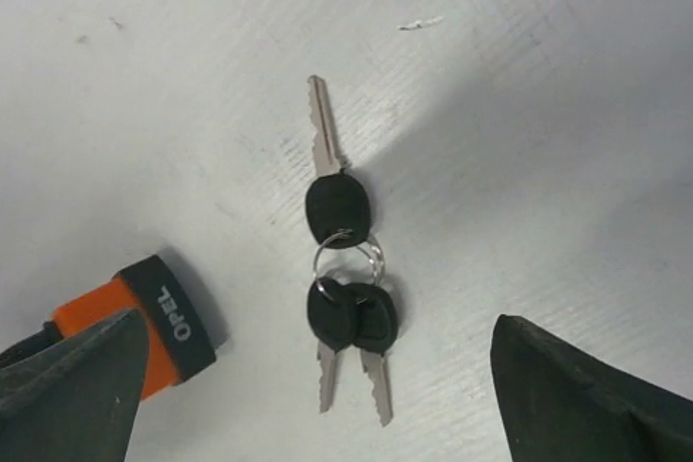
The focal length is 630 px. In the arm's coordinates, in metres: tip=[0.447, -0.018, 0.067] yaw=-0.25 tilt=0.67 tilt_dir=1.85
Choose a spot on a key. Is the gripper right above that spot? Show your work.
Key: pixel (328, 306)
Spot straight below the gripper: (389, 249)
Gap right in the image ≈ -0.019 m
Gap up in the image ≈ -0.020 m
Image right, in the arm's axes = (cos(yaw), sin(yaw)) = (cos(-0.25), sin(-0.25)) = (0.969, -0.247)
Image up, in the arm's axes = (-sin(yaw), cos(yaw)) = (0.247, 0.969)
Move = gap right × image right + gap up × image up = -0.019 × (0.969, -0.247) + (-0.020) × (0.247, 0.969) = (-0.023, -0.015) m
Target = tip + move = (0.447, -0.018) + (-0.023, -0.015) = (0.424, -0.033) m
Distance to move = √((-0.023)² + (-0.015)²) = 0.027 m
Lined up (within 0.02 m)? 0.027 ≥ 0.02, so no
